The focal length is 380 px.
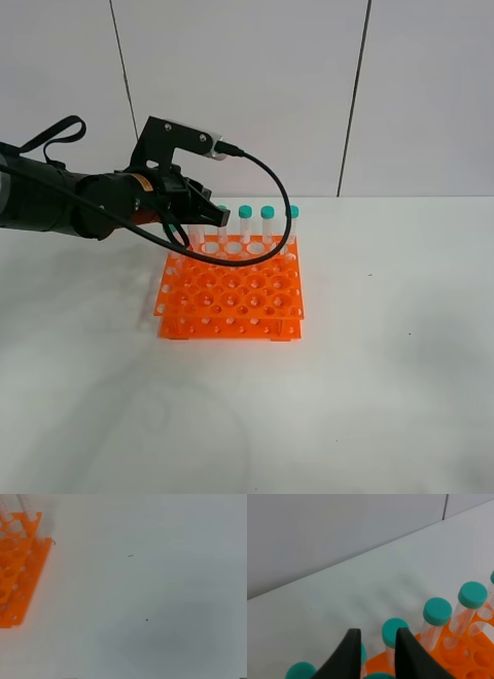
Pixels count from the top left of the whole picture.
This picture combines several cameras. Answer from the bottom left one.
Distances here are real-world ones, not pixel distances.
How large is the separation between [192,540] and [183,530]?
2.7 centimetres

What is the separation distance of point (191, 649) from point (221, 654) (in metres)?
0.03

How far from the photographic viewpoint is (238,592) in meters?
0.48

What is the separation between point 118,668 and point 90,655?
0.04 metres

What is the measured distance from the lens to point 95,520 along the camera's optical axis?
619 millimetres

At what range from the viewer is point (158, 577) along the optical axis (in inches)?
20.33

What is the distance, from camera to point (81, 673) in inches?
16.82

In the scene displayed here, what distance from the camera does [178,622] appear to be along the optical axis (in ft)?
1.51

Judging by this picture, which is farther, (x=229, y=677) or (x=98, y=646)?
(x=98, y=646)

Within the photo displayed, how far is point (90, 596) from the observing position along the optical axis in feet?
1.66

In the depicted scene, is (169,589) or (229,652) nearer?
(229,652)

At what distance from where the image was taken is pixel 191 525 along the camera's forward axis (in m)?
0.58

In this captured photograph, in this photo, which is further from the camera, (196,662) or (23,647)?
(23,647)

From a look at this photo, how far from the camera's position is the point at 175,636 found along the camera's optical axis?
446 millimetres

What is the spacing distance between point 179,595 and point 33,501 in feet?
1.09

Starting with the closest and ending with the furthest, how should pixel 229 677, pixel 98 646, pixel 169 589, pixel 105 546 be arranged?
pixel 229 677
pixel 98 646
pixel 169 589
pixel 105 546

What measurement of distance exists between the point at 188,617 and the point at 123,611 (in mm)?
82

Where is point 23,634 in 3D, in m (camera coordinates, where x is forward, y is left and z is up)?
(0.476, 0.123, -0.060)

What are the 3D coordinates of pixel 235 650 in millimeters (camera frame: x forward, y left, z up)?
(423, -128, -73)

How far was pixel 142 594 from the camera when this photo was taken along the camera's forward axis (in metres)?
0.50

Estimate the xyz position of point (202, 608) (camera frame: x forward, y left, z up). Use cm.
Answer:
(47.1, -10.0, -2.7)

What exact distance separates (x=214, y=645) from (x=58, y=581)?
0.766 ft

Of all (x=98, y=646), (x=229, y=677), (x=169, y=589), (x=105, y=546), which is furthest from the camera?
(x=105, y=546)
